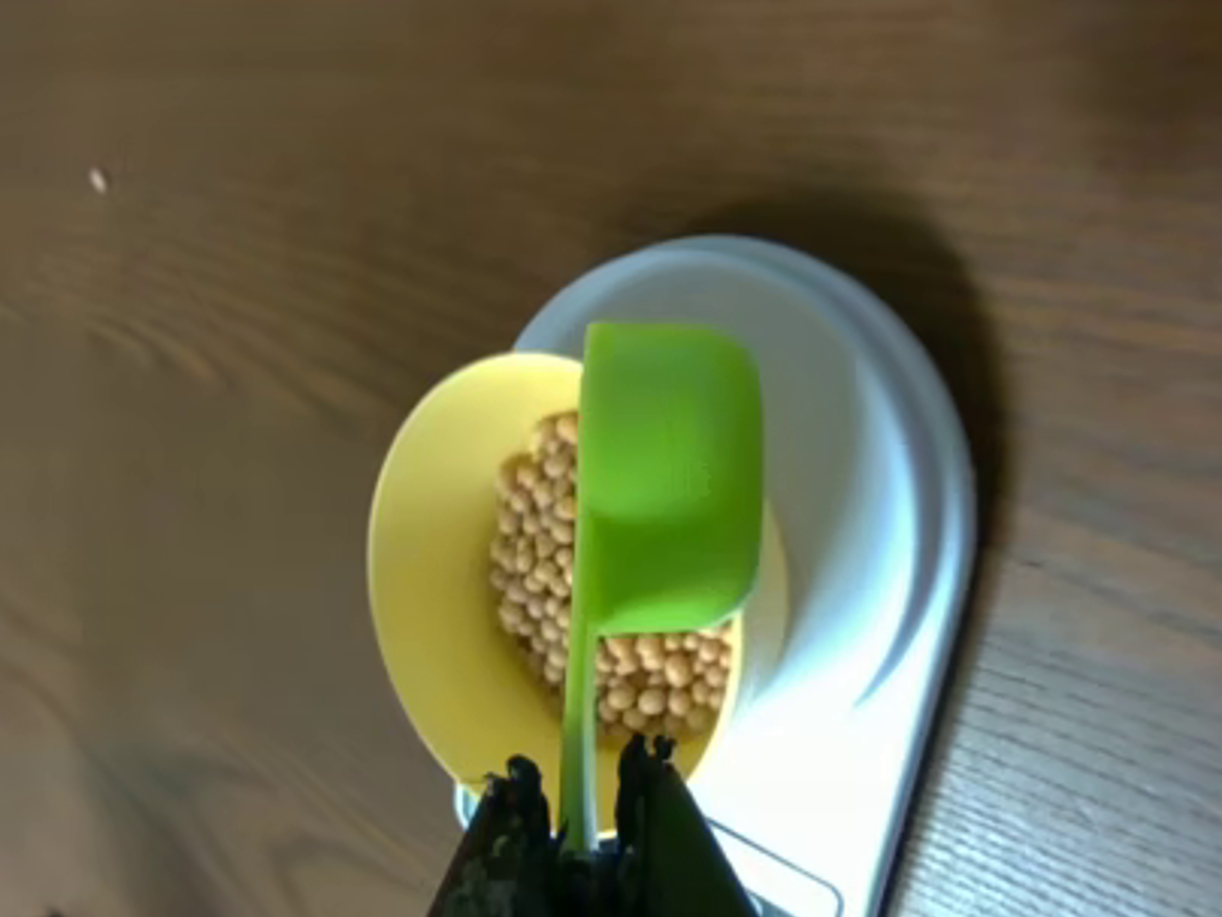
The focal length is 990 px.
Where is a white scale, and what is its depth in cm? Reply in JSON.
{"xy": [803, 782], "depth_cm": 26.4}
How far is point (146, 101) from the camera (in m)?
0.49
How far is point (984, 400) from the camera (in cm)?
24.9
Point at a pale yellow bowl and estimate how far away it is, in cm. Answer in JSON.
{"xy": [461, 676], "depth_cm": 28.3}
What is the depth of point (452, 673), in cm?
28.3
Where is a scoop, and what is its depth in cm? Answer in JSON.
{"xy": [669, 385], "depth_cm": 12.4}
